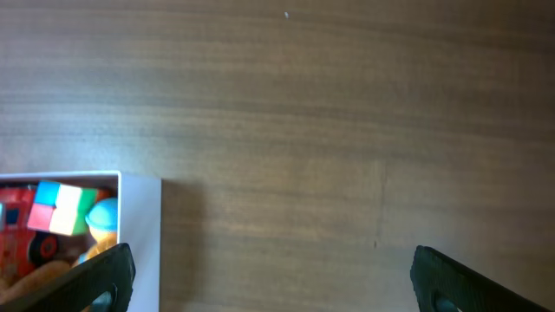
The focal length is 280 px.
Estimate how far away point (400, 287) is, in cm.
32.3
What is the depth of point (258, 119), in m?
0.357
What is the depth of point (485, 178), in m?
0.341
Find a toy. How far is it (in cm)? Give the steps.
Pixel: (64, 202)
Opposite edges: (64, 234), (72, 186)
Size in the image = √((72 - 64)² + (234 - 186)²) = 49 px
Actual size ≈ 5.0 cm
Depth = focal length × actual size / size in the image = 280 × 5.0 / 49 = 28.6 cm
